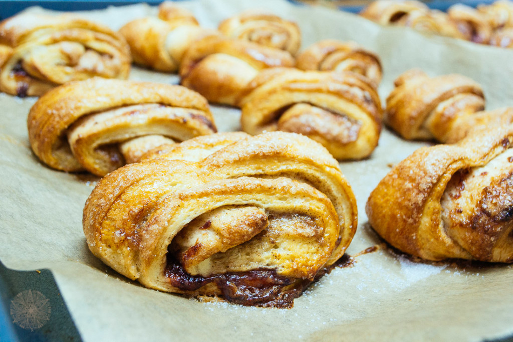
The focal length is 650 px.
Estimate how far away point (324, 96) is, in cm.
32.6
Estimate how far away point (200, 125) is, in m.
0.297
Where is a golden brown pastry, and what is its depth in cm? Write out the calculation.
Pixel: (225, 218)
Edge pixels: (85, 226), (356, 210)
Size in the image = √((356 − 85)² + (226 − 210)²) = 271 px
True size ≈ 9.5 cm
Distance from the camera = focal length × true size / size in the image = 650 × 9.5 / 271 = 22.8 cm
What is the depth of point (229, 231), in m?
0.219
